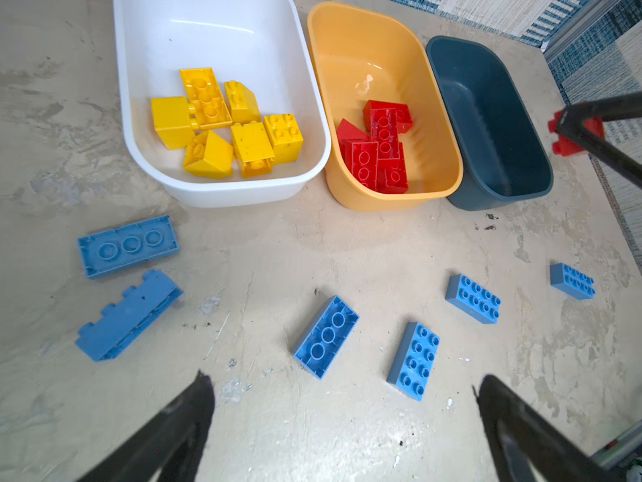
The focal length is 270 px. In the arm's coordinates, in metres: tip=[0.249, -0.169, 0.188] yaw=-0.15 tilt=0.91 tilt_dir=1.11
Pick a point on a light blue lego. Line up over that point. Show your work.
Light blue lego: at (469, 296)
Spot straight below the gripper: (280, 364)
Gap right in the picture ≈ 0.212 m
Gap up in the picture ≈ 0.064 m
Picture right, in the arm's axes = (cos(yaw), sin(yaw)) = (cos(-0.15), sin(-0.15)) = (0.989, -0.149)
Picture up, in the arm's axes = (-sin(yaw), cos(yaw)) = (0.149, 0.989)
Move = gap right × picture right + gap up × picture up = 0.212 × (0.989, -0.149) + 0.064 × (0.149, 0.989) = (0.219, 0.032) m
New position = tip + move = (0.249, -0.169) + (0.219, 0.032) = (0.468, -0.137) m
Distance to move = √(0.219² + 0.032²) = 0.221 m
Already lined up (within 0.02 m)? 0.221 ≥ 0.02, so no
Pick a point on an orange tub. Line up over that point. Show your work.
Orange tub: at (370, 60)
Spot straight below the gripper: (280, 364)
Gap right in the picture ≈ 0.092 m
Gap up in the picture ≈ 0.374 m
Picture right, in the arm's axes = (cos(yaw), sin(yaw)) = (cos(-0.15), sin(-0.15)) = (0.989, -0.149)
Picture up, in the arm's axes = (-sin(yaw), cos(yaw)) = (0.149, 0.989)
Move = gap right × picture right + gap up × picture up = 0.092 × (0.989, -0.149) + 0.374 × (0.149, 0.989) = (0.147, 0.356) m
New position = tip + move = (0.249, -0.169) + (0.147, 0.356) = (0.396, 0.187) m
Distance to move = √(0.147² + 0.356²) = 0.385 m
Already lined up (within 0.02 m)? 0.385 ≥ 0.02, so no
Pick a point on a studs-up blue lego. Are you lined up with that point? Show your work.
Studs-up blue lego: at (108, 337)
Spot straight below the gripper: (280, 364)
Gap right in the picture ≈ -0.121 m
Gap up in the picture ≈ 0.019 m
Picture right, in the arm's axes = (cos(yaw), sin(yaw)) = (cos(-0.15), sin(-0.15)) = (0.989, -0.149)
Picture up, in the arm's axes = (-sin(yaw), cos(yaw)) = (0.149, 0.989)
Move = gap right × picture right + gap up × picture up = -0.121 × (0.989, -0.149) + 0.019 × (0.149, 0.989) = (-0.117, 0.037) m
New position = tip + move = (0.249, -0.169) + (-0.117, 0.037) = (0.132, -0.132) m
Distance to move = √((-0.117)² + 0.037²) = 0.123 m
Lined up (within 0.02 m)? 0.123 ≥ 0.02, so no
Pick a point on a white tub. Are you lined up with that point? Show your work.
White tub: at (242, 37)
Spot straight below the gripper: (280, 364)
Gap right in the picture ≈ -0.078 m
Gap up in the picture ≈ 0.344 m
Picture right, in the arm's axes = (cos(yaw), sin(yaw)) = (cos(-0.15), sin(-0.15)) = (0.989, -0.149)
Picture up, in the arm's axes = (-sin(yaw), cos(yaw)) = (0.149, 0.989)
Move = gap right × picture right + gap up × picture up = -0.078 × (0.989, -0.149) + 0.344 × (0.149, 0.989) = (-0.026, 0.352) m
New position = tip + move = (0.249, -0.169) + (-0.026, 0.352) = (0.223, 0.183) m
Distance to move = √((-0.026)² + 0.352²) = 0.353 m
Lined up (within 0.02 m)? 0.353 ≥ 0.02, so no
